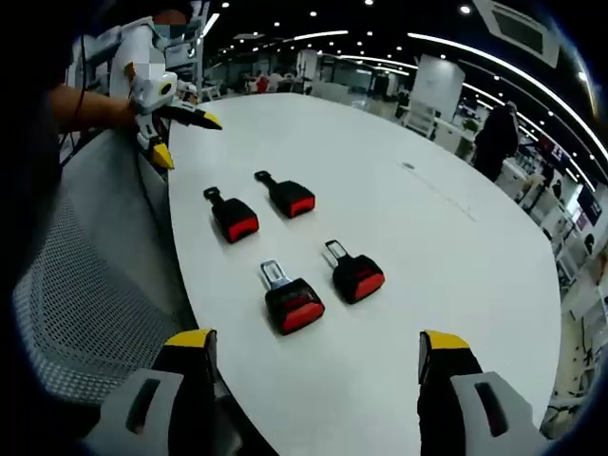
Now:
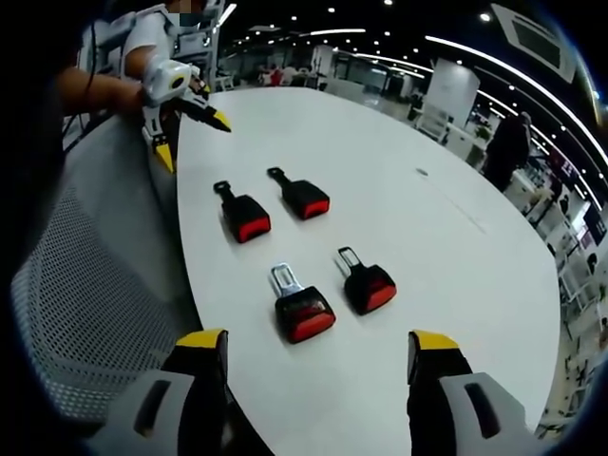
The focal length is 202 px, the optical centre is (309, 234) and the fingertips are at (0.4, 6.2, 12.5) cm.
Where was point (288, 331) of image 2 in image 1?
[278, 322]
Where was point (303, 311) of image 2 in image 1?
[292, 302]
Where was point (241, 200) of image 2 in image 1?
[230, 203]
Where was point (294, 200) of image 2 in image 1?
[281, 200]
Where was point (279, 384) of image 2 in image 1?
[273, 374]
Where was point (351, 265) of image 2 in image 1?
[337, 257]
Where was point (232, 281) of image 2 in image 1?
[223, 279]
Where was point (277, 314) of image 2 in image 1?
[268, 307]
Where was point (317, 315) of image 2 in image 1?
[306, 305]
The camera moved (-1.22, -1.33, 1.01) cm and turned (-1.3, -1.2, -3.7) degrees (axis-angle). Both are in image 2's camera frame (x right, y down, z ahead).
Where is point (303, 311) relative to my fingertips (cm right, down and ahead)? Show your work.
Match in image 1: (292, 302)
Lens distortion: too large to triangulate
Depth by eye ≈ 18.5 cm
Right of the camera ≈ -0.6 cm
Down from the camera ≈ 7.4 cm
Offset = (right, down, depth) − fingertips = (-0.6, 7.4, 18.5) − (0.4, 6.2, 12.5) = (-1.0, 1.2, 6.0) cm
Between the fingers? no
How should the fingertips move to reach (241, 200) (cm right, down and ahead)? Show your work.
Match in image 1: (230, 203)
Lens distortion: small
With the camera's turn undone = (230, 203) rotated by (1.3, 1.2, 3.7) degrees = (237, 194)
Shift in y = 194 − 200 = -6 px, too small to triangulate
Depth by eye ≈ 28.1 cm
Right of the camera ≈ -10.0 cm
Down from the camera ≈ -4.9 cm
Offset = (right, down, depth) − fingertips = (-10.0, -4.9, 28.1) − (0.4, 6.2, 12.5) = (-10.4, -11.1, 15.6) cm
Between the fingers? no
